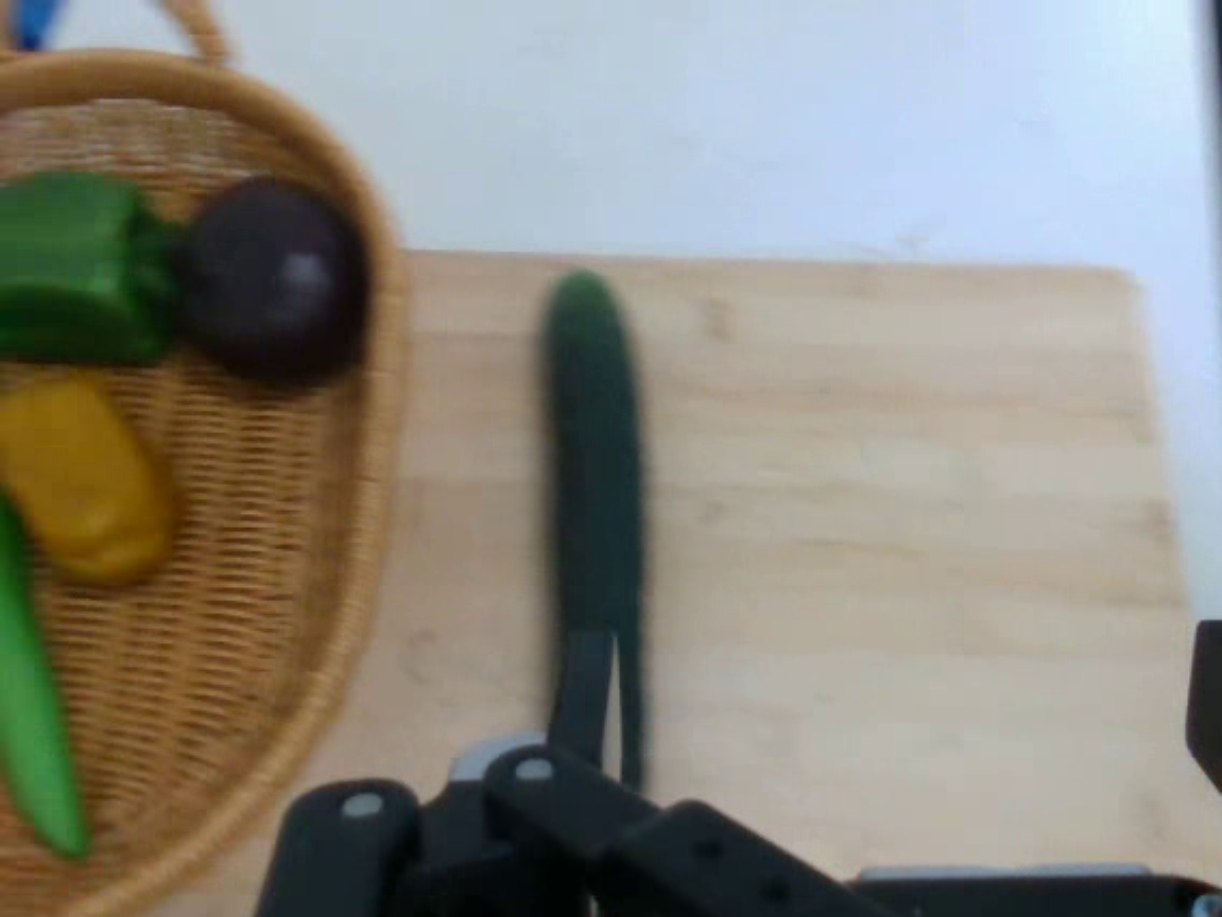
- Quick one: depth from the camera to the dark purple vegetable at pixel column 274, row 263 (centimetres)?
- That's 50.1 centimetres.
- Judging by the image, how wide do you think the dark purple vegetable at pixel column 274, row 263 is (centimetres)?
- Close to 6.8 centimetres.
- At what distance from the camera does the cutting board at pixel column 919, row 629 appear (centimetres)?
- About 52.1 centimetres.
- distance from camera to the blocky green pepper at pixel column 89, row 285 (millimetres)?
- The depth is 508 millimetres.
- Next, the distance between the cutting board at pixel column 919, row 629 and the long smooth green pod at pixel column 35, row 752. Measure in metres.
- My estimate is 0.329 metres.
